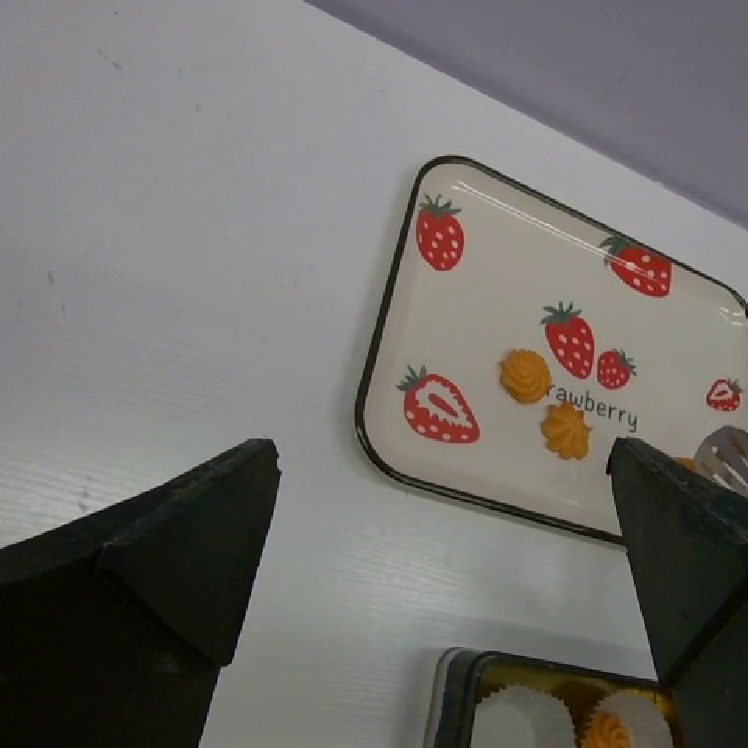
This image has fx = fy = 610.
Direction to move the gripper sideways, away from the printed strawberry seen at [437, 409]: right.
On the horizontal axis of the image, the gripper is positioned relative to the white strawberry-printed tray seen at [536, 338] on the left.
